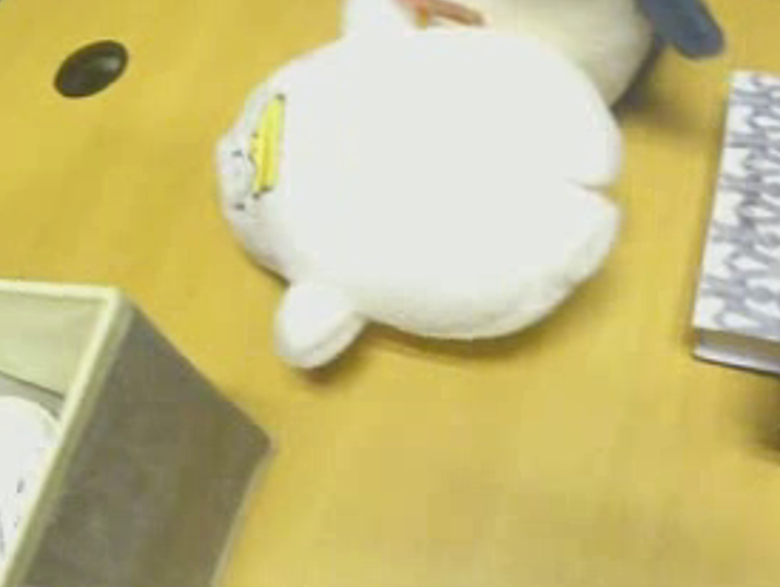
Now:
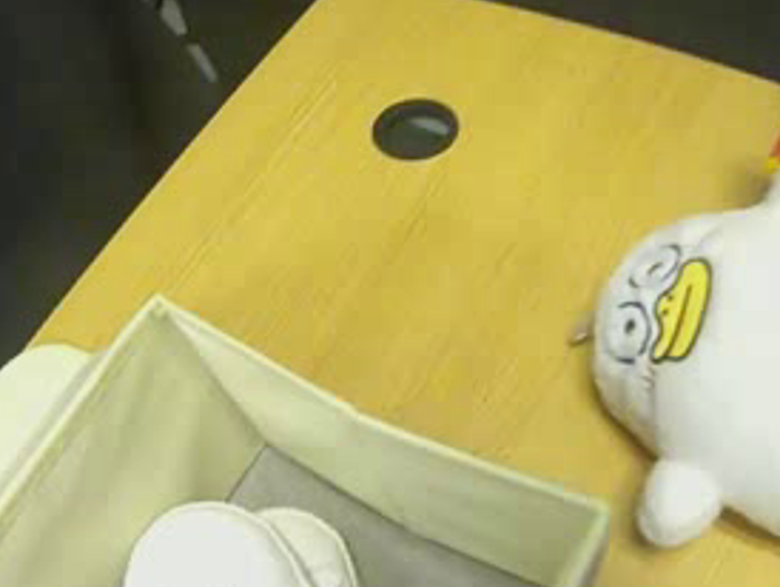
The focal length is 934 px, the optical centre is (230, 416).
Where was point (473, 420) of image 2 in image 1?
[152, 306]
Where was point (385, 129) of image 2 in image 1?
[67, 75]
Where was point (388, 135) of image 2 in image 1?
[69, 79]
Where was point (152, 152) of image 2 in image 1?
out of view
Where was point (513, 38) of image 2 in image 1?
out of view
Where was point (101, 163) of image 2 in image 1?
out of view
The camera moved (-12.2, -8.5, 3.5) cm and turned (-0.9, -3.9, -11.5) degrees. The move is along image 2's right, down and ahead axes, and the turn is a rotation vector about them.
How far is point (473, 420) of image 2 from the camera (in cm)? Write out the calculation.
In image 1: (152, 306)
Lens distortion: too large to triangulate
Depth ≈ 48.6 cm
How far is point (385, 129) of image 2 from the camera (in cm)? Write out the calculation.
In image 1: (67, 75)
Lens distortion: too large to triangulate
Depth ≈ 61.0 cm
